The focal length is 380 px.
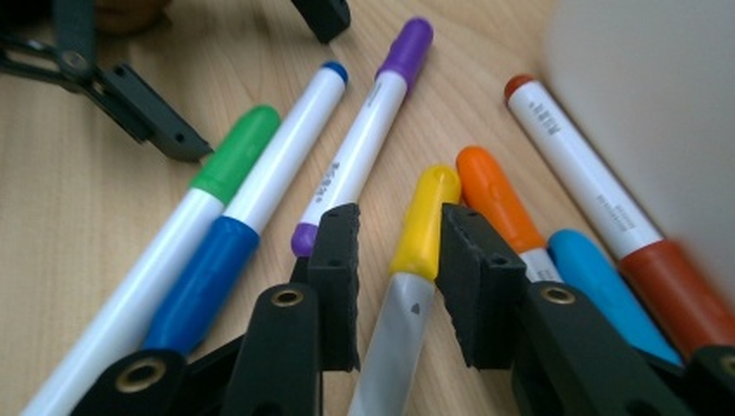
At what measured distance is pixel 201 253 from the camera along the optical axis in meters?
0.12

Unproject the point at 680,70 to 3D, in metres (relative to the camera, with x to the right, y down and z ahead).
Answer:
(0.091, -0.040, 0.108)

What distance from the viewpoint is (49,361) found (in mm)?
114

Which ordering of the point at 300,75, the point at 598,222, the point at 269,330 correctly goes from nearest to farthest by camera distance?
the point at 269,330 → the point at 598,222 → the point at 300,75

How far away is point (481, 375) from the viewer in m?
0.11

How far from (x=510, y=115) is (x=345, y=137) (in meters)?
0.08

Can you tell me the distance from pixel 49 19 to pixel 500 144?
0.24m

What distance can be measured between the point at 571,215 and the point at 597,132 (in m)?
0.03

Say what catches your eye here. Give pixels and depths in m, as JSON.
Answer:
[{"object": "yellow marker", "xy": [416, 234], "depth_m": 0.099}]

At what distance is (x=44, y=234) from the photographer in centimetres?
13.6

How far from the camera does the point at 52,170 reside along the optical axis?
5.95 inches

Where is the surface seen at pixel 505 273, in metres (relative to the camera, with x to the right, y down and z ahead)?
(0.026, 0.012, 0.070)

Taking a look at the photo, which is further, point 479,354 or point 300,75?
point 300,75

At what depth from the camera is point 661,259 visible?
11.8 cm

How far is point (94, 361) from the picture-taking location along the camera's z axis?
0.10 metres

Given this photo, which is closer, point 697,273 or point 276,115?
point 697,273

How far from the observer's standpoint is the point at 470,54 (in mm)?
193

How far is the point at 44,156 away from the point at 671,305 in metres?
0.24
